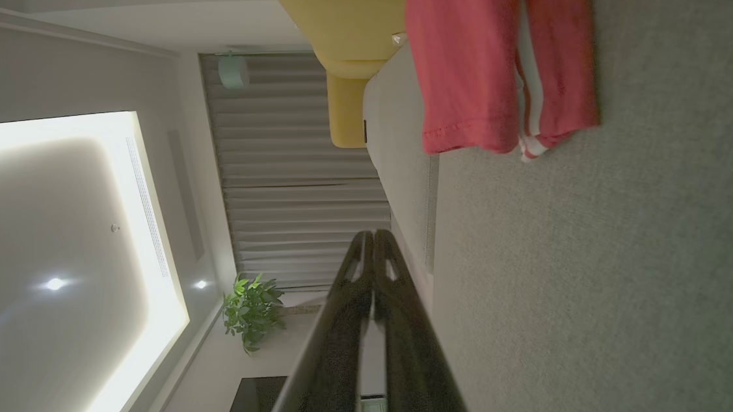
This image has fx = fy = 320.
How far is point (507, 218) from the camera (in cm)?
22.2
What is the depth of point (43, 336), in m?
2.030
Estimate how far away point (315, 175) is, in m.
3.992
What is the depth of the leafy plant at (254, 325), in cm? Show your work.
Actual size ≈ 77.2 cm
Edge pixels: (251, 281), (256, 350)
Size in pixels = √((256 - 251)² + (350 - 281)²) = 69 px
Distance = focal length × actual size / size in pixels = 320 × 77.2 / 69 = 358.0 cm
